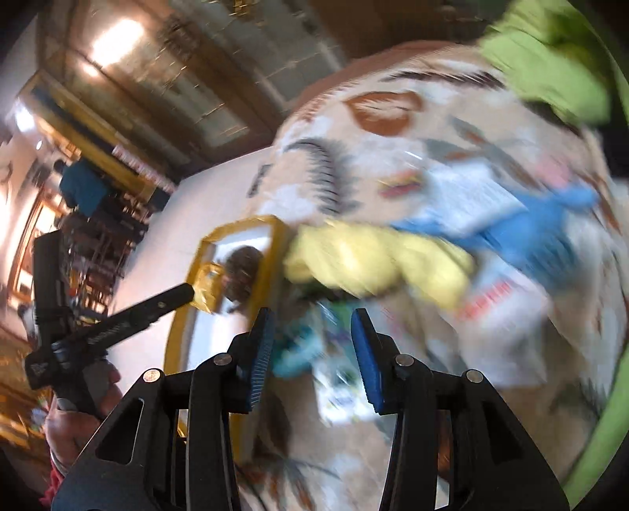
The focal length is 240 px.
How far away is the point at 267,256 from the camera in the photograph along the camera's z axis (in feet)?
0.816

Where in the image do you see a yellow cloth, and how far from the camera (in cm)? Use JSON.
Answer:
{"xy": [374, 263], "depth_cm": 17.5}

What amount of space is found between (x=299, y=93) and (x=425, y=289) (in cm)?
116.9

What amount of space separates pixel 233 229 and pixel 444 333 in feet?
0.923

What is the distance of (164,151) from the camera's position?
6.188ft

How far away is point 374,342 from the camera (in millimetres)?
88

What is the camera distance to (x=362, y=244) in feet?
0.596

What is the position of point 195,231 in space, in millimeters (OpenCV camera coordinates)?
(-778, -170, 1477)

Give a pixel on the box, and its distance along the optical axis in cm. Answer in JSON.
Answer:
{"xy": [271, 252], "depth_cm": 25.5}

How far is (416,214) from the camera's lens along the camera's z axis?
0.717 feet

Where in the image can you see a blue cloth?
(543, 228)

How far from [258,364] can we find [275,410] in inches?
7.39

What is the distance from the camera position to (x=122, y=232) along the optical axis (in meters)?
2.116

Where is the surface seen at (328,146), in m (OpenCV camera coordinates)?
(0.025, -0.167, 0.338)

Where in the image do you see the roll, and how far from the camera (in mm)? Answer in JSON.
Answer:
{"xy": [242, 271], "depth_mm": 266}

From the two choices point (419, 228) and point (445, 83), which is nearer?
point (419, 228)

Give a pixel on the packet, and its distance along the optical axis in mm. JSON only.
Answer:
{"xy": [208, 289], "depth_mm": 318}

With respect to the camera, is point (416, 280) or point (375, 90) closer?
point (416, 280)

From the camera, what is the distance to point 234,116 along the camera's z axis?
1.252 m

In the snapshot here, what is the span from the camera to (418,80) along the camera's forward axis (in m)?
0.299

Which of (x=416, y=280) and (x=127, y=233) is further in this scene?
(x=127, y=233)

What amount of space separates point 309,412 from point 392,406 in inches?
6.84
